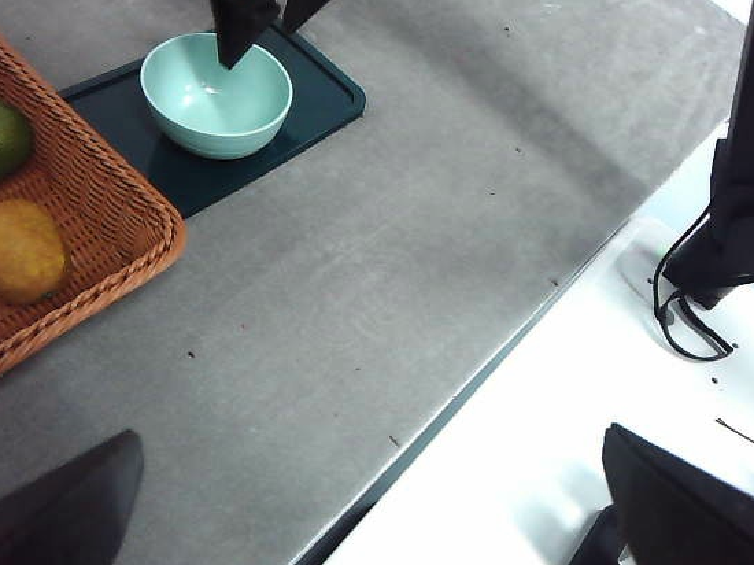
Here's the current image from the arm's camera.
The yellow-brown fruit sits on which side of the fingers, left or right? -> left
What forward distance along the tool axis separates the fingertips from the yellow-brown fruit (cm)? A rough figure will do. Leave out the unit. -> 27
